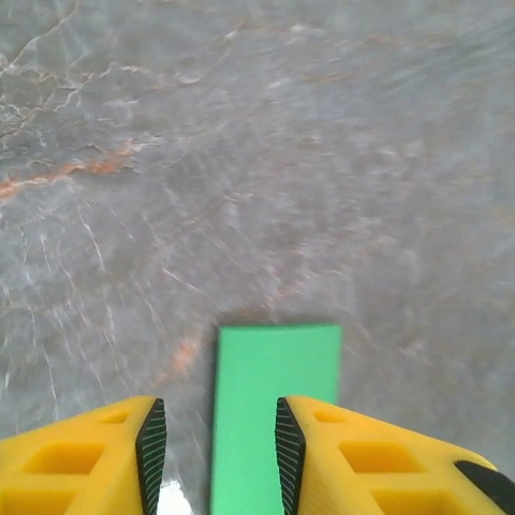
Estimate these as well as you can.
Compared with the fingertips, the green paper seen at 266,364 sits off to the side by 0.027m to the right.
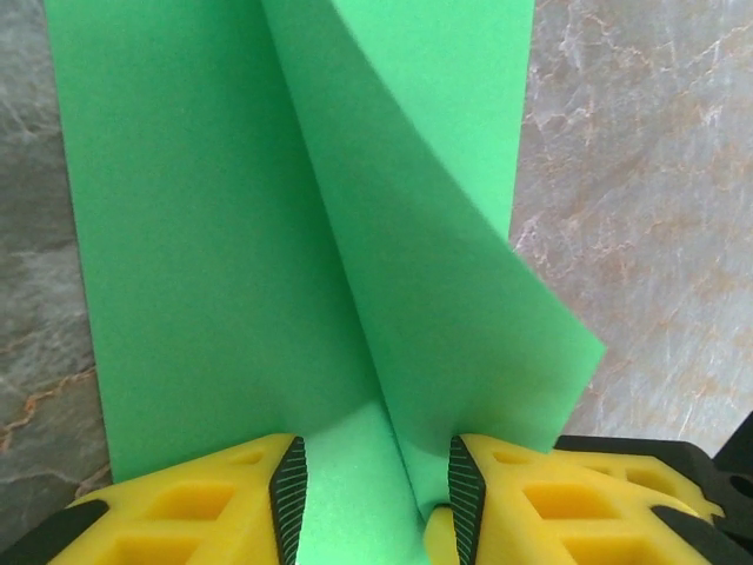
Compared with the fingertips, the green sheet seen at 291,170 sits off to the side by 0.016m to the left.
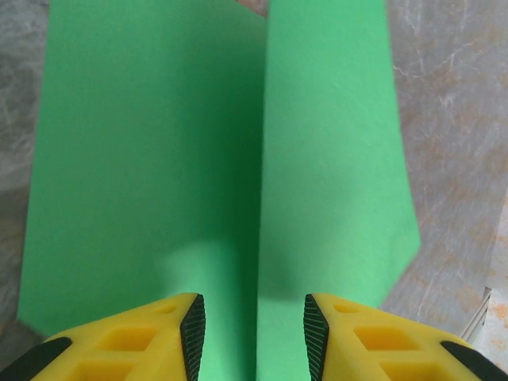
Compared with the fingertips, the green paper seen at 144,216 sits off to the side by 0.032m to the left.
